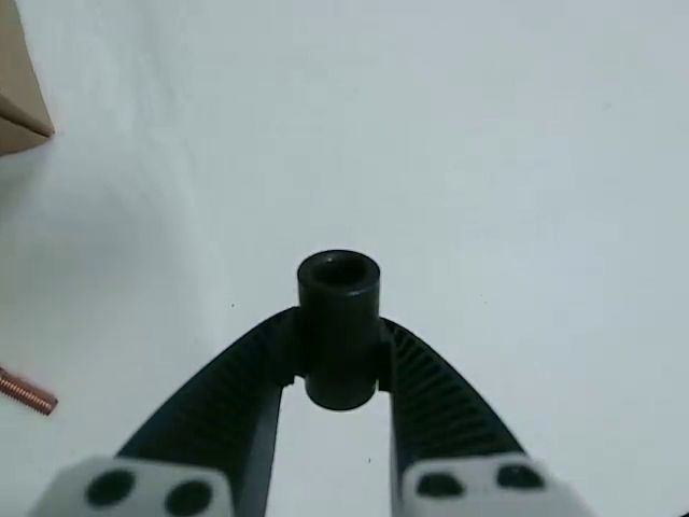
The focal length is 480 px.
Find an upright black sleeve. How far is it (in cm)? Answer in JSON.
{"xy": [339, 323], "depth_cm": 11.9}
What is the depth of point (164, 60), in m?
0.247
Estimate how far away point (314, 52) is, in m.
0.259
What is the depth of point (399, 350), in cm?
12.1
